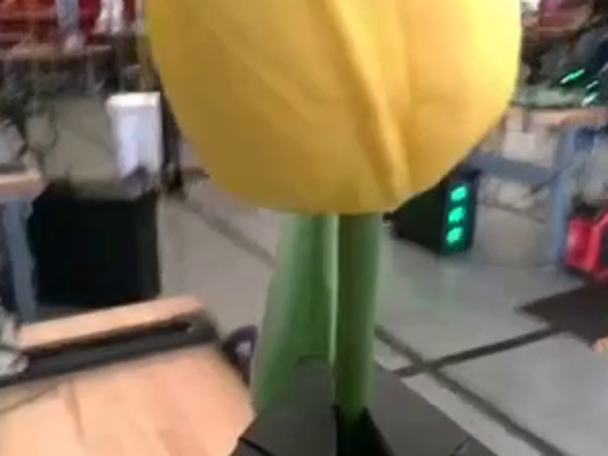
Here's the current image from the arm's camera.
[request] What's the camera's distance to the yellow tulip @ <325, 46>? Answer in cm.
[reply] About 7.7 centimetres.
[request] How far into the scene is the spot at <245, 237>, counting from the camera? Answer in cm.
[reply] About 412.2 centimetres.
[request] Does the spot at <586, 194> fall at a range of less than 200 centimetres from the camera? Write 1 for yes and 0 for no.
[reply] 0
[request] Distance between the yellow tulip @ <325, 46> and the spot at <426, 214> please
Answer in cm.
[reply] About 388.0 centimetres.
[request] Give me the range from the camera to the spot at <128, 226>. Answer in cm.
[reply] About 295.4 centimetres.
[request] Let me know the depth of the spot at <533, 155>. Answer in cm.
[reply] About 363.3 centimetres.
